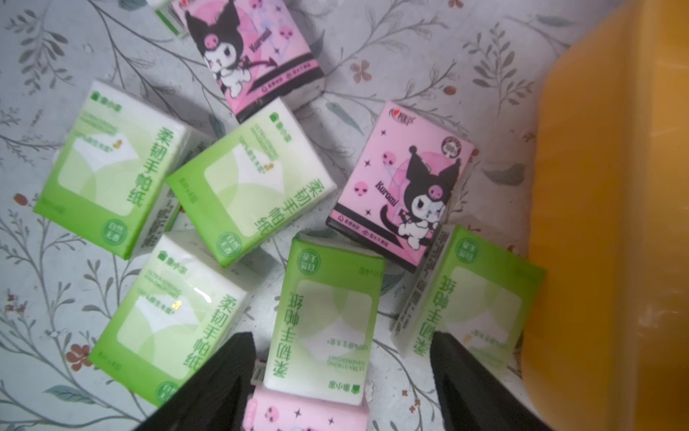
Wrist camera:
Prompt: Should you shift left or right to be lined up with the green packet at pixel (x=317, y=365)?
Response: left

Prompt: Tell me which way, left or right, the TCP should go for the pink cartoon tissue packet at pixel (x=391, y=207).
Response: right

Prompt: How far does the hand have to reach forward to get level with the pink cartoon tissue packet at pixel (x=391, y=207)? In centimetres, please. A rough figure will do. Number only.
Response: 5

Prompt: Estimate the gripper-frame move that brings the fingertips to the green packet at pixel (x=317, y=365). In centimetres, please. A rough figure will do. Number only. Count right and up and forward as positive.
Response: -1, -3, 2

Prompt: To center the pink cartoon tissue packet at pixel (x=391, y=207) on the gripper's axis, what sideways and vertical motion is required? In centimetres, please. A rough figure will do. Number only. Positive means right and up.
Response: 2, 3

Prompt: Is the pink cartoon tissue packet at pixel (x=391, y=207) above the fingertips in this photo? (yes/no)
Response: yes

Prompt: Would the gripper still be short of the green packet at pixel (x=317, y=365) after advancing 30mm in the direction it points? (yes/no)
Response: no

